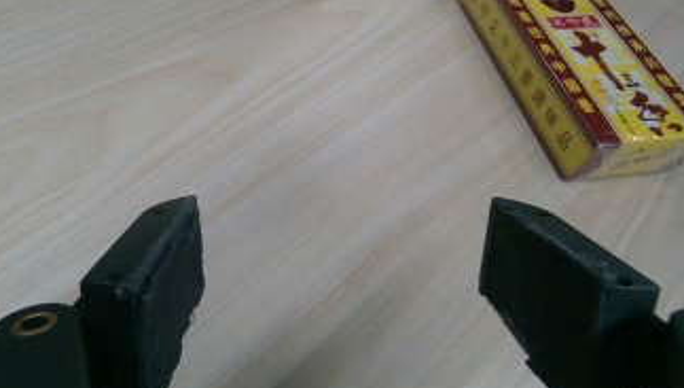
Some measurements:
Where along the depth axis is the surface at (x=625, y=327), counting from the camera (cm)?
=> 7.2cm.
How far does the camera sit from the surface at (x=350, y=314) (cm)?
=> 14.8cm.
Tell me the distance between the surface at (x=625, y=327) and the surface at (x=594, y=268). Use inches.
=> 0.4in.
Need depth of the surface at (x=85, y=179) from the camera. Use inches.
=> 6.1in.
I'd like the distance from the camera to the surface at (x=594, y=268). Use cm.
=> 7.4cm.
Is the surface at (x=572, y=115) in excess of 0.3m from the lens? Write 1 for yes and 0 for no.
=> 0
